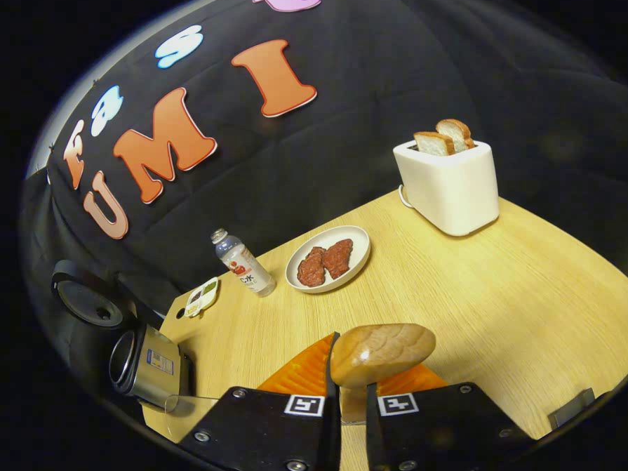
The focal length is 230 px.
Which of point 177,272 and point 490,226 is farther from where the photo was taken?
point 177,272

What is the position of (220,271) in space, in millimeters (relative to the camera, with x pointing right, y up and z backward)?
(-375, -159, -832)

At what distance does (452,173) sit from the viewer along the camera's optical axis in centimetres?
26.8

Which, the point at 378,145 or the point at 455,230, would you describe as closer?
the point at 455,230

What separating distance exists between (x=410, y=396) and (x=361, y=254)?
40.0 centimetres

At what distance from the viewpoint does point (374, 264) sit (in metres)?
0.417

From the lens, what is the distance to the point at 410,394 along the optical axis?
0.063 meters

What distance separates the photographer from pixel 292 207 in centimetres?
70.1

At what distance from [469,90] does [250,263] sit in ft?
2.836

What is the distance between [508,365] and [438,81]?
798mm

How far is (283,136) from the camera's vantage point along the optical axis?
1.904 feet

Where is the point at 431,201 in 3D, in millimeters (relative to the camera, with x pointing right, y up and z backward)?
(206, 69, -356)

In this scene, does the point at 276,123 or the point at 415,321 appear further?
the point at 276,123

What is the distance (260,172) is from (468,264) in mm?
595

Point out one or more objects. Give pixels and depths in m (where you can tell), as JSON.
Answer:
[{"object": "light-brown wooden spoon", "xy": [381, 351]}, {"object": "pale wooden table", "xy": [495, 287], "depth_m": 0.227}]

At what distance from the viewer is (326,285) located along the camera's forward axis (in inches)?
15.71

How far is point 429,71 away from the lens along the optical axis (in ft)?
1.440

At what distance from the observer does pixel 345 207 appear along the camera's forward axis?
705mm
